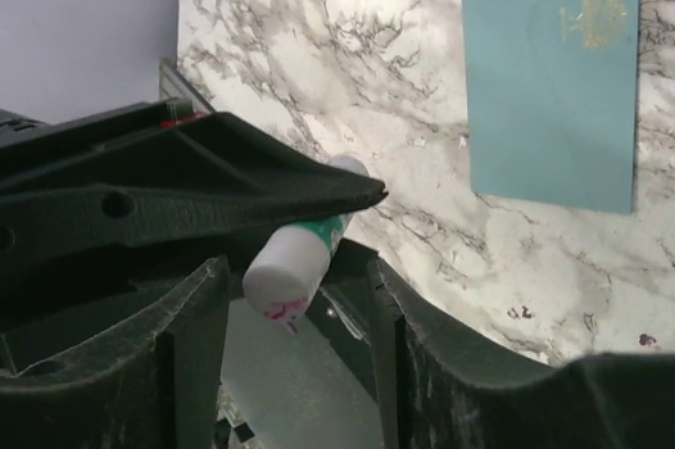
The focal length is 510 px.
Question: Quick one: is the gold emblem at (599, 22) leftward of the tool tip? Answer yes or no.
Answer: No.

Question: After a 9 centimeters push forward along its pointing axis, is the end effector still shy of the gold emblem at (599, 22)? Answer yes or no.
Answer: Yes.

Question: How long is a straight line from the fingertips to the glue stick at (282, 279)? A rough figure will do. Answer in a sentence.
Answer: Measured at the fingertips, my distance to the glue stick at (282, 279) is 1 centimeter.

